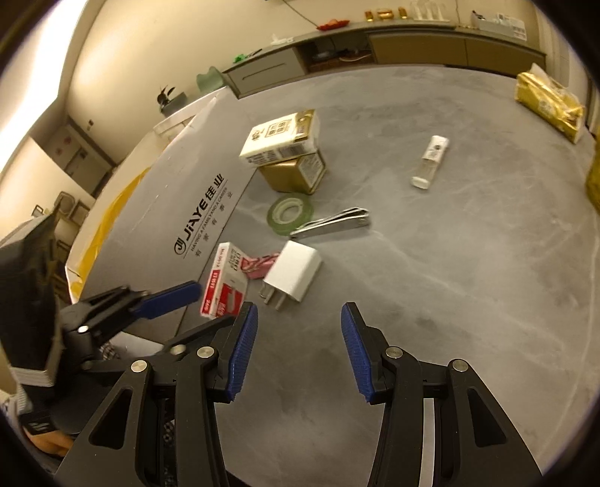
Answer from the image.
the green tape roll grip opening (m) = 0.048
